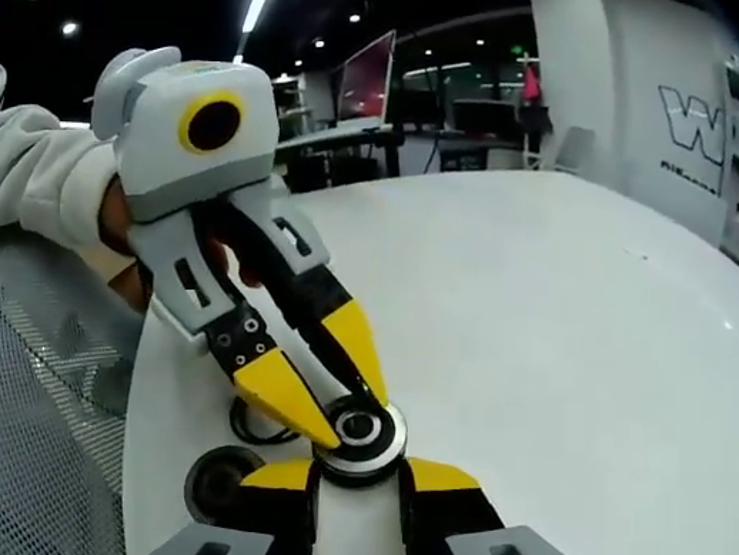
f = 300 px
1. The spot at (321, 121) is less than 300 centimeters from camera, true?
no
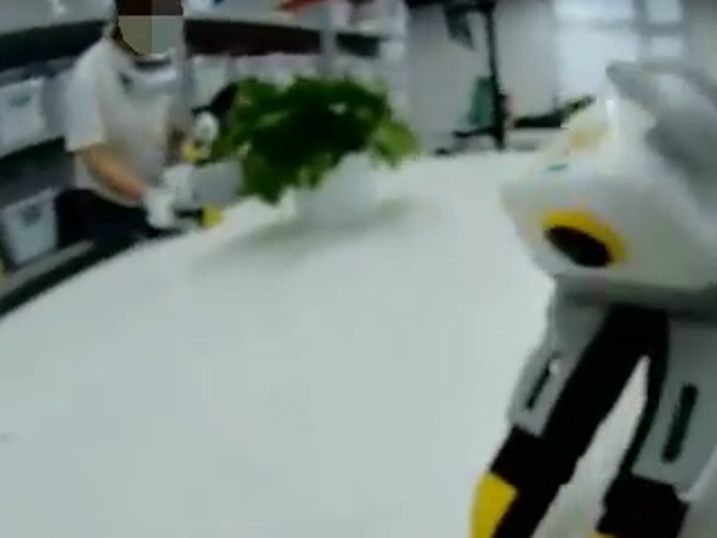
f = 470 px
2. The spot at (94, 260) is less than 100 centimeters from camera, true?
no
